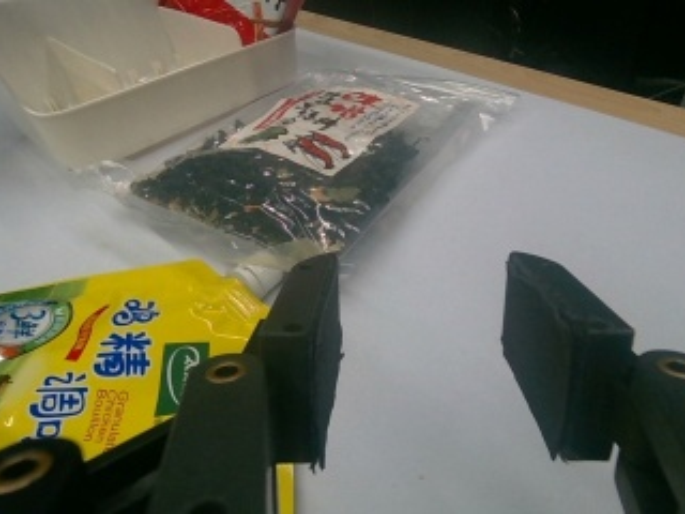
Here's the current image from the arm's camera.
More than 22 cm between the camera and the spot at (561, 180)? yes
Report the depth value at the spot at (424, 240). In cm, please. 26.9
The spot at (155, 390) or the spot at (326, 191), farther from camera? spot at (326, 191)
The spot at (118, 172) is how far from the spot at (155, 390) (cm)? 21.3
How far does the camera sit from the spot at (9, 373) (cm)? 20.5
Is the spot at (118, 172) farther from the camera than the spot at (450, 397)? yes
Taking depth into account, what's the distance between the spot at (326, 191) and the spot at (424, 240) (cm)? 6.3
